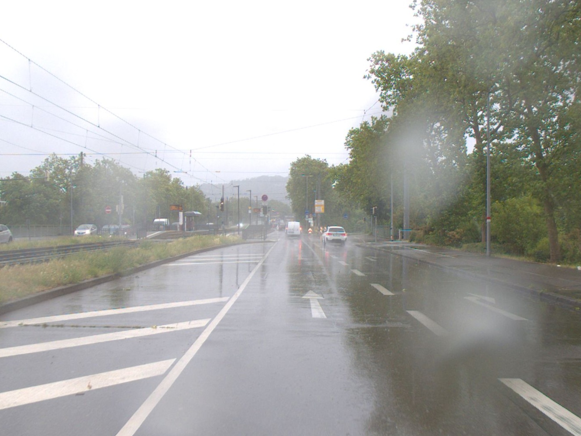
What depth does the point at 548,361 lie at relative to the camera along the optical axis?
26.4 ft

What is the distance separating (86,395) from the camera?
634 centimetres

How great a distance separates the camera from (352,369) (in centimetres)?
749

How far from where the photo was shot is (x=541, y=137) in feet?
88.3

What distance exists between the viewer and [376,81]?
157ft

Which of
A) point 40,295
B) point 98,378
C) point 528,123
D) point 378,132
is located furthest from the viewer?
point 378,132

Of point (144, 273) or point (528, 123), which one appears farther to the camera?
point (528, 123)

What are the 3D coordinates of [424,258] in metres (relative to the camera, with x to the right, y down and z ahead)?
(5.93, 1.73, 31.01)

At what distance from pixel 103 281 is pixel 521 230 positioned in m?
22.2

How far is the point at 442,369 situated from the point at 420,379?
47 centimetres

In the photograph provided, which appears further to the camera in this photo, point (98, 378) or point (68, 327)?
point (68, 327)

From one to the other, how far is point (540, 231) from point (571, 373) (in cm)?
2531

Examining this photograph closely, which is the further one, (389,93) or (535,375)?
(389,93)

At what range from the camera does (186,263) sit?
2587 centimetres

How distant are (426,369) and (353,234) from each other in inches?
1846

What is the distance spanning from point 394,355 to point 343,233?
46.3 meters

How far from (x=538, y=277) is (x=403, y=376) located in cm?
1294

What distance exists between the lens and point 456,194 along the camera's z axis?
154 ft

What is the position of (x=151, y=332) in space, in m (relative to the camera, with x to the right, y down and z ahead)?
(-1.93, 1.53, 9.87)

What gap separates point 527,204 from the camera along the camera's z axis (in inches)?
1276

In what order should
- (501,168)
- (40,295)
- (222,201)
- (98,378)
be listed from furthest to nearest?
(222,201)
(501,168)
(40,295)
(98,378)

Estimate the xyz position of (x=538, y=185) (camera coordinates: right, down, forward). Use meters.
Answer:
(9.19, -1.16, 25.80)

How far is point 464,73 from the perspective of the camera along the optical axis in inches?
1050
